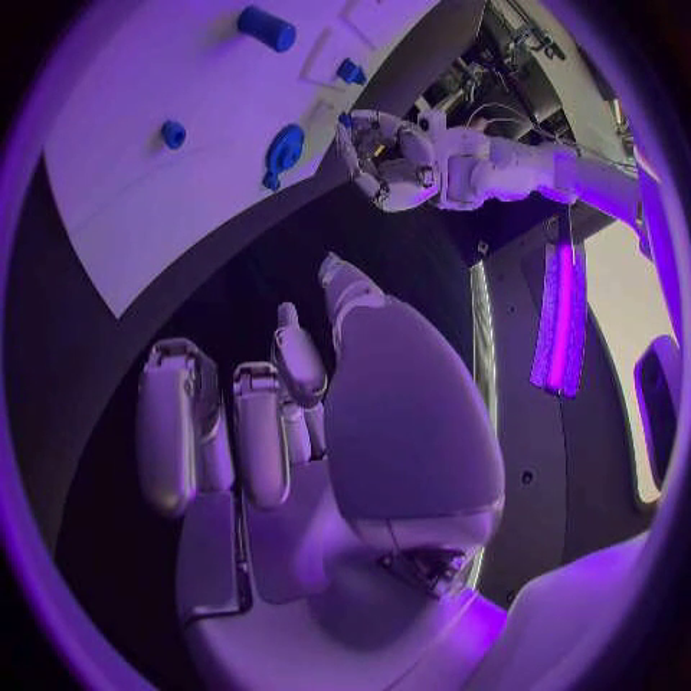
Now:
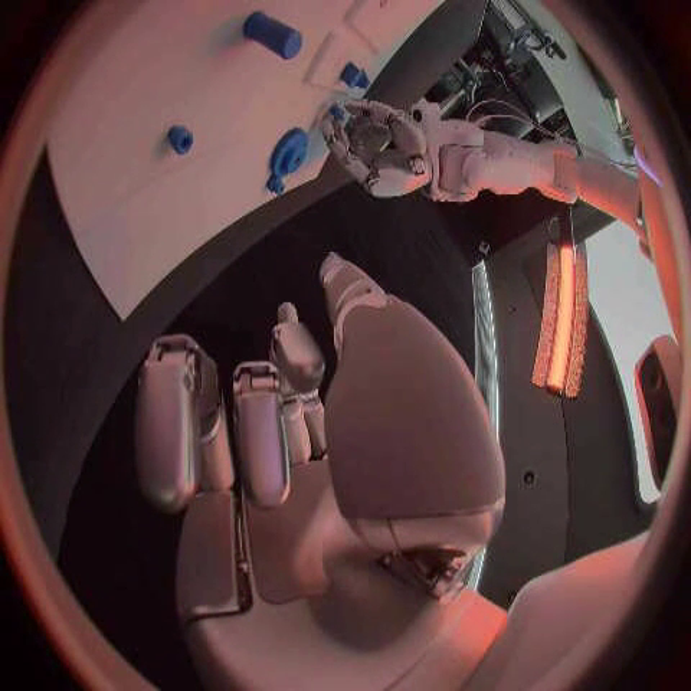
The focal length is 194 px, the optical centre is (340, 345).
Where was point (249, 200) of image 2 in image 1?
[245, 197]
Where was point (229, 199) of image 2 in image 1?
[224, 196]
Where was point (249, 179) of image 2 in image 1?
[245, 175]
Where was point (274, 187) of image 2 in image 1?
[270, 185]
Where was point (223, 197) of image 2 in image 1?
[218, 194]
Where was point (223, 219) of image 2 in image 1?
[218, 216]
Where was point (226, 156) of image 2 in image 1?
[221, 152]
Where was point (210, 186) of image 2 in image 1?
[205, 182]
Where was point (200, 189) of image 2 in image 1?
[194, 185]
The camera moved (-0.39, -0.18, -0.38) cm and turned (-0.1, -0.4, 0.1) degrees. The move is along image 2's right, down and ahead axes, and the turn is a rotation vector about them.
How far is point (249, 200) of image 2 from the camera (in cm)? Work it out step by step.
In image 1: (245, 197)
Lens distortion: too large to triangulate
Depth ≈ 22.3 cm
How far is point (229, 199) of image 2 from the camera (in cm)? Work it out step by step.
In image 1: (224, 196)
Lens distortion: too large to triangulate
Depth ≈ 18.2 cm
